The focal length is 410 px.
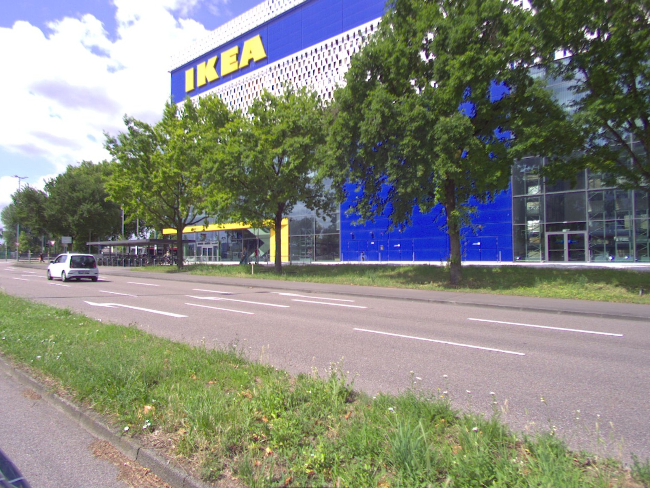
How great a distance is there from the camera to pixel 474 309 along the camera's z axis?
42.3 ft

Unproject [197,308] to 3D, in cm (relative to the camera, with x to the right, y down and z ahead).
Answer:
(-347, 170, 1082)

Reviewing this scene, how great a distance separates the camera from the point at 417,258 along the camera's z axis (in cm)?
3801

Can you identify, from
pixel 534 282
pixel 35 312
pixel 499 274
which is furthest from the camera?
pixel 499 274

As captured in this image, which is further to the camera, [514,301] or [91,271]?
[91,271]

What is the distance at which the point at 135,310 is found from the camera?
9.89 metres

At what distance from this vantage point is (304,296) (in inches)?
646

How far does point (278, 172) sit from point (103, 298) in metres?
16.2

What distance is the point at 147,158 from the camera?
106 feet

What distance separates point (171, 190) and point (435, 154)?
22.2 m

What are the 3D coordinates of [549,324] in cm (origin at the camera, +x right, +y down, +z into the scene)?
(511, 180, 954)

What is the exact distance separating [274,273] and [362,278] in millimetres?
6940

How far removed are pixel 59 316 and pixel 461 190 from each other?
1996 centimetres

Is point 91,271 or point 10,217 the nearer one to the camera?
point 91,271

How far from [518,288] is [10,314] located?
1763 centimetres

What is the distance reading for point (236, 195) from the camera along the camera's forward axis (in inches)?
1017

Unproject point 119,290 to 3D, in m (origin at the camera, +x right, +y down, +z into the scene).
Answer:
(-8.57, 1.90, 16.52)

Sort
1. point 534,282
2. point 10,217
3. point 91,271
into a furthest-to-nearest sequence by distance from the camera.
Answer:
point 10,217 → point 91,271 → point 534,282

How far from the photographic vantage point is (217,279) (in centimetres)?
2554

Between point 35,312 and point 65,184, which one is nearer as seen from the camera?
point 35,312

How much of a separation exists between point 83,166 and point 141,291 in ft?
204

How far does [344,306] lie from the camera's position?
1265 centimetres

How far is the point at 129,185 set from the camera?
96.7 feet
